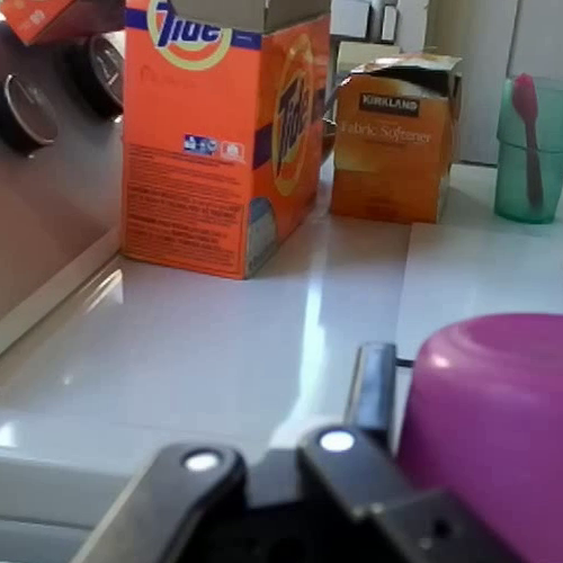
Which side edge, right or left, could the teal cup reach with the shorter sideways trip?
right

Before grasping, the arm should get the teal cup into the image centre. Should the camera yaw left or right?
right

